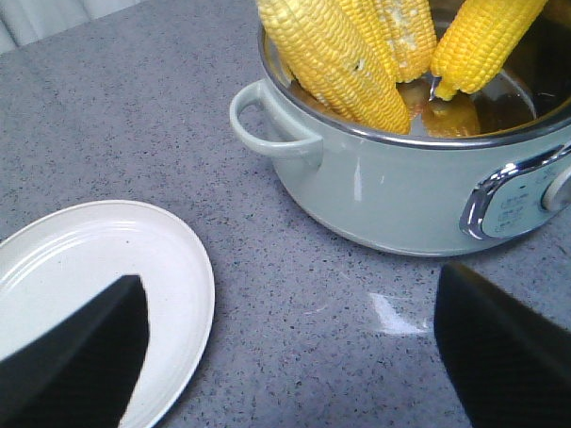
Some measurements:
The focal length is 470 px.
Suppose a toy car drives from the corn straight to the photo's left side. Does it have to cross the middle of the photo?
yes
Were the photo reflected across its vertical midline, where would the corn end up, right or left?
left
